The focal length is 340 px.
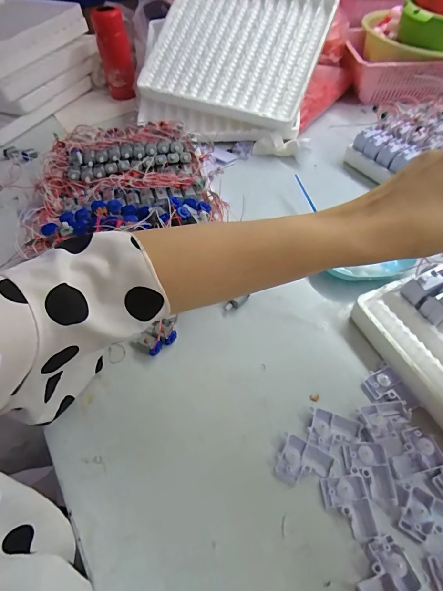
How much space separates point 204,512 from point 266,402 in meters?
0.113

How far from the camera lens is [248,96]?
2.048 ft

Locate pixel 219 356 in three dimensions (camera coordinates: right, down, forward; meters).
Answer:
(-0.003, 0.069, 0.399)

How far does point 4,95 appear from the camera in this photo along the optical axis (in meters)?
0.670

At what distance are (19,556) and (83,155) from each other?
1.615 feet

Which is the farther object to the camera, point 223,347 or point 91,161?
point 91,161

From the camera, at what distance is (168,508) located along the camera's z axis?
317mm

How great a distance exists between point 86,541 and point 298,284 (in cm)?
34.8

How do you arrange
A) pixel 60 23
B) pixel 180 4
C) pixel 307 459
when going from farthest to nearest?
pixel 60 23, pixel 180 4, pixel 307 459

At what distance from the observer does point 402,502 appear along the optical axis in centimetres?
30.7

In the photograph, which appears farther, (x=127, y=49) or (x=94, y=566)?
(x=127, y=49)

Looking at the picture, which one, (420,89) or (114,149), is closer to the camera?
(114,149)

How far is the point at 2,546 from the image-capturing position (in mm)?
249

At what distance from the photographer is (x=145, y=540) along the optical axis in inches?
11.99

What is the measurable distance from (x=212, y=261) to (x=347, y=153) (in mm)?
472

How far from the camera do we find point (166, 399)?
373mm

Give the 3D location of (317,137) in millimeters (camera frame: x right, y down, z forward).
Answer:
(191, -316, 664)

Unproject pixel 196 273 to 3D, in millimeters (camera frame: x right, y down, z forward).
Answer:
(-19, -18, 264)

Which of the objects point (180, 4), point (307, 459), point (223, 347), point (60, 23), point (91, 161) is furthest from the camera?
point (60, 23)

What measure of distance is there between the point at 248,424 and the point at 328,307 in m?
0.178

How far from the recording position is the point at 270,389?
14.74 inches

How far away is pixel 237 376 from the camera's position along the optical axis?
38.4cm

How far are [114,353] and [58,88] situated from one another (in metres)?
0.702
